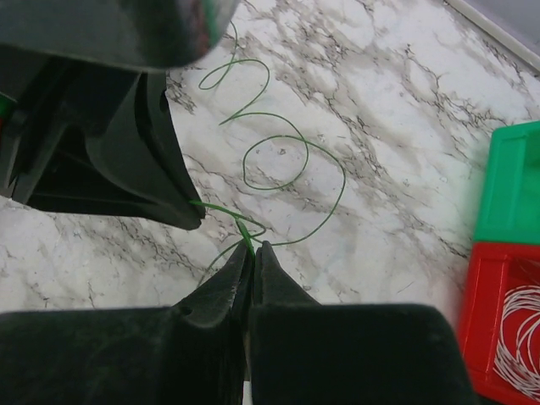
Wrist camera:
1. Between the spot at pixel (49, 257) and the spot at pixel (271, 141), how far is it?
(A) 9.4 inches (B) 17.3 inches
A
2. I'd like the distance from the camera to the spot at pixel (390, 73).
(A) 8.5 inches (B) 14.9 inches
B
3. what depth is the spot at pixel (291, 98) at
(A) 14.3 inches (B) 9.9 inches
A
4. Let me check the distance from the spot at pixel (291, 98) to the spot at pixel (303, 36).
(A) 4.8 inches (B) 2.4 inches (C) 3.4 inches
C
